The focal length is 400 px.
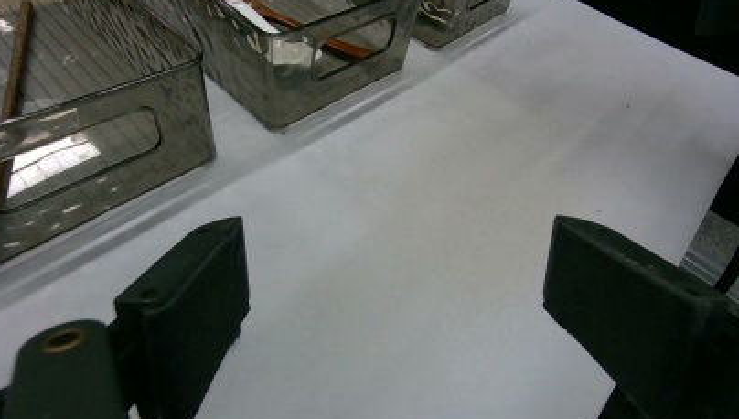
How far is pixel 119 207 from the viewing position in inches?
9.09

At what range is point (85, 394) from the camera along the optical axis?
0.050m

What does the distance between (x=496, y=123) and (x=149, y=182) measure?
0.876ft

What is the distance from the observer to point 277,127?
11.26 inches

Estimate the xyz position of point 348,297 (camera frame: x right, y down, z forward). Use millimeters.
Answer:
(-12, 49, 222)

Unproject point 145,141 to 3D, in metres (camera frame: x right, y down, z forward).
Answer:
(-0.150, -0.045, 0.262)

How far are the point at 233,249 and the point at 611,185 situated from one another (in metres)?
0.318

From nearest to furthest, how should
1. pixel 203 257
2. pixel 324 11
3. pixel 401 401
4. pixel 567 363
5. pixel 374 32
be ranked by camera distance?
pixel 203 257 < pixel 401 401 < pixel 567 363 < pixel 374 32 < pixel 324 11

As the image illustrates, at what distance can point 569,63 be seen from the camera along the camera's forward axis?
1.371ft

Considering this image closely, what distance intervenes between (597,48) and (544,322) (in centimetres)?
36.3

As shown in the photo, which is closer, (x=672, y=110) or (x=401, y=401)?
(x=401, y=401)

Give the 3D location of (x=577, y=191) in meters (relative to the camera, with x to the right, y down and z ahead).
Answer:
(0.159, -0.014, 0.304)

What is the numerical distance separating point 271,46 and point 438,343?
19.5 cm

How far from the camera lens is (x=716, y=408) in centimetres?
6.1

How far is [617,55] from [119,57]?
1.630ft

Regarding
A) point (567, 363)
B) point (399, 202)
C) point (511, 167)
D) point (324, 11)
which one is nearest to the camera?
point (567, 363)

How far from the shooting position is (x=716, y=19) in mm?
208

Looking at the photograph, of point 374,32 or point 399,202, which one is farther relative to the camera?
point 374,32

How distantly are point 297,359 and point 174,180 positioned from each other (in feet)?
0.455

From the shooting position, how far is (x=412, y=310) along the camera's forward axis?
224mm

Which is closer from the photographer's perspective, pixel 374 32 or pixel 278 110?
pixel 278 110

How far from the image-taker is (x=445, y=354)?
212mm

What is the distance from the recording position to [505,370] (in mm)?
212
